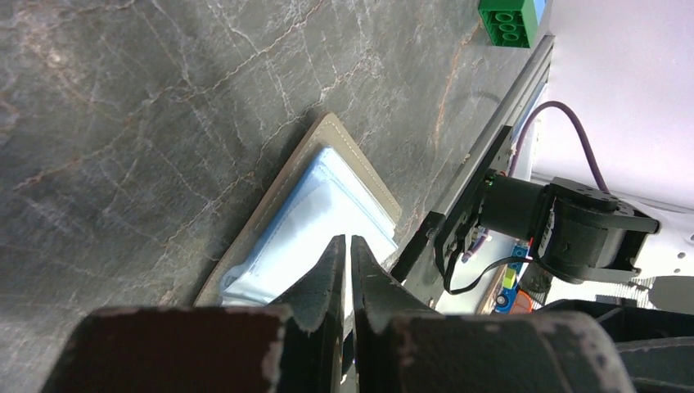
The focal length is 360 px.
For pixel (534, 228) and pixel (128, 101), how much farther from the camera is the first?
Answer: About 0.255 metres.
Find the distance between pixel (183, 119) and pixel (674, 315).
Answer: Somewhere around 0.192 metres.
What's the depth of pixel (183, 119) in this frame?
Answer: I'd say 0.108 metres.
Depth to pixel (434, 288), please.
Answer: It's roughly 0.378 metres from the lens.
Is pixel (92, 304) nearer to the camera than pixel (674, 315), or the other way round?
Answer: Pixel (92, 304) is nearer the lens.
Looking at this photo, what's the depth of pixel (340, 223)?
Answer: Estimated at 0.172 metres.
